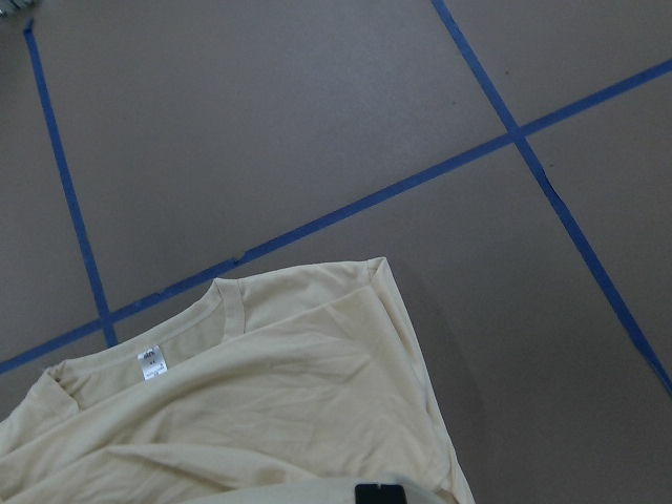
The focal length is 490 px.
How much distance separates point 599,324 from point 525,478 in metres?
0.13

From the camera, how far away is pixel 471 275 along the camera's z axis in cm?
39.1

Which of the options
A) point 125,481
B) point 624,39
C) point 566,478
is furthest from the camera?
point 624,39

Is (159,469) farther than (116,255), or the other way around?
(116,255)

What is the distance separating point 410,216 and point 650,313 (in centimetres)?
19.5

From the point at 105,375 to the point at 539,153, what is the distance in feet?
1.34

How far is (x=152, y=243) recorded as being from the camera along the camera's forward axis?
1.451 ft

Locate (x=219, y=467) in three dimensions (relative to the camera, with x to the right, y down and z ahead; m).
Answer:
(-0.091, 0.169, 0.377)

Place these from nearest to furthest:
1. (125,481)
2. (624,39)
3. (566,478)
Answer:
(566,478) → (125,481) → (624,39)

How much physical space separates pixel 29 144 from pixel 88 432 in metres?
0.30

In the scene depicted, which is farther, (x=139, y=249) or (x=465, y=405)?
(x=139, y=249)

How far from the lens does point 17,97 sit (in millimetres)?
511

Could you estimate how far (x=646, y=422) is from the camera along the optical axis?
0.34m

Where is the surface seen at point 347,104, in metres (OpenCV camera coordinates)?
(0.009, -0.135, 0.448)

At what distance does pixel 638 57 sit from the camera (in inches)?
16.42

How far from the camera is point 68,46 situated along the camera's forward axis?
20.36 inches

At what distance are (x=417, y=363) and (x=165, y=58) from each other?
0.39 metres

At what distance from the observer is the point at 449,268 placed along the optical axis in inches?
15.58

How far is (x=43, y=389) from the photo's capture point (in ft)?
1.34

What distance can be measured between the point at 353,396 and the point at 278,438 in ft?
0.22

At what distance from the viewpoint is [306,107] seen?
1.488 ft

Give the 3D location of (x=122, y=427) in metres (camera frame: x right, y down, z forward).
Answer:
(-0.172, 0.142, 0.387)
